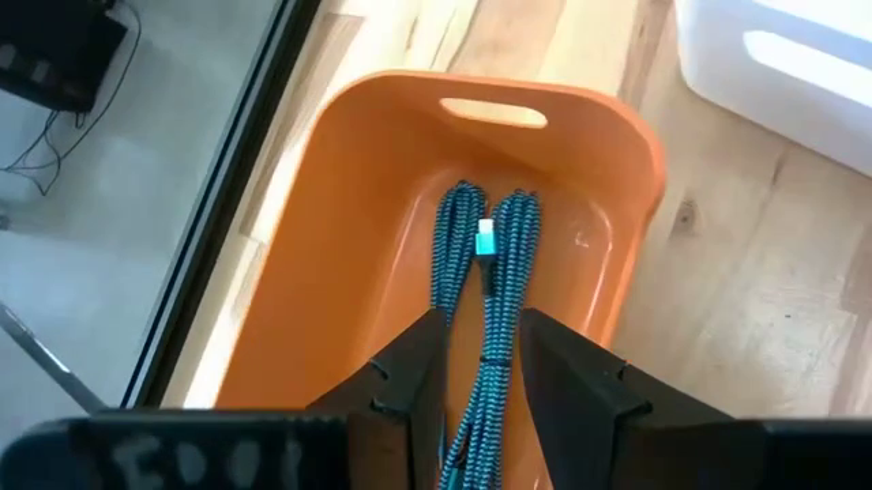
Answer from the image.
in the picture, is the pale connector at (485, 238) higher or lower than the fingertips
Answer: The pale connector at (485, 238) is higher in the picture.
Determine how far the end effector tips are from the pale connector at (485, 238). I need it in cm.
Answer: Around 10.4 centimeters to the pale connector at (485, 238).
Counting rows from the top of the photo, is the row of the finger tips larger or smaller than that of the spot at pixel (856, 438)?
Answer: The row number is smaller for the finger tips.
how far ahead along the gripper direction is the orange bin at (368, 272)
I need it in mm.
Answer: 129 millimeters along the approach axis.
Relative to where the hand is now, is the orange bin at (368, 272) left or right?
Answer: That's left.
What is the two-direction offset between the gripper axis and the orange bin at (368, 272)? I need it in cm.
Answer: It's 5.0 centimeters left and 4.1 centimeters down.
